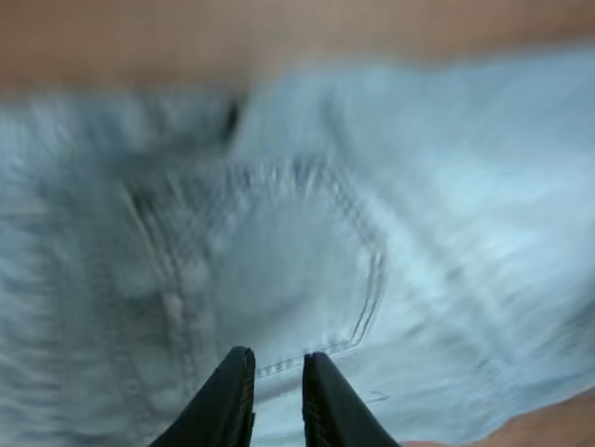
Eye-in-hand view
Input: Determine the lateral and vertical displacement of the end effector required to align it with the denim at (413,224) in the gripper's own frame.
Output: 8.3 cm right, 3.9 cm down.
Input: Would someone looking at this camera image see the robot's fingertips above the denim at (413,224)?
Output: No.
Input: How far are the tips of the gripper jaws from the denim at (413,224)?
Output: 18.1 cm.
